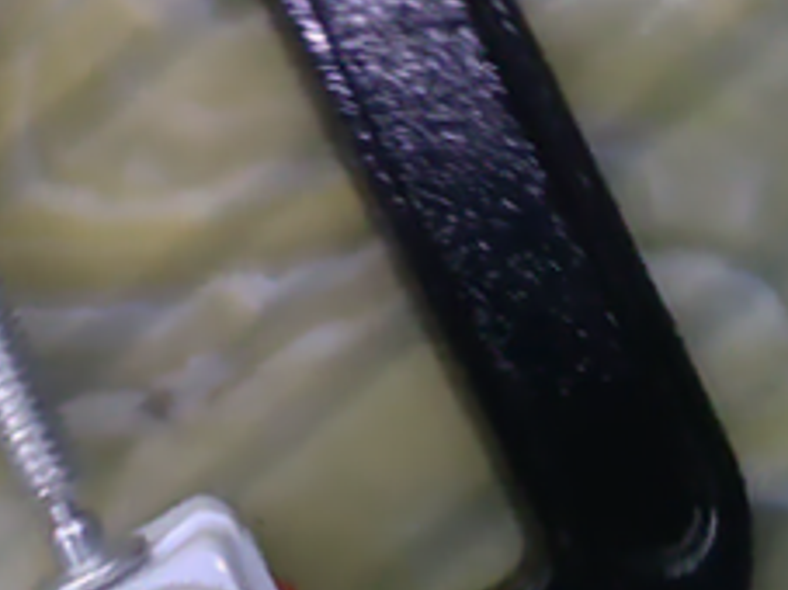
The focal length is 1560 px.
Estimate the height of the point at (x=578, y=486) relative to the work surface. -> 1.5 cm.
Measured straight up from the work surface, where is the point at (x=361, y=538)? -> 0.0 cm.
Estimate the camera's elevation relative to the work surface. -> 32.7 cm.
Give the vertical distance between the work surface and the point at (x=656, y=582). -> 1.6 cm.
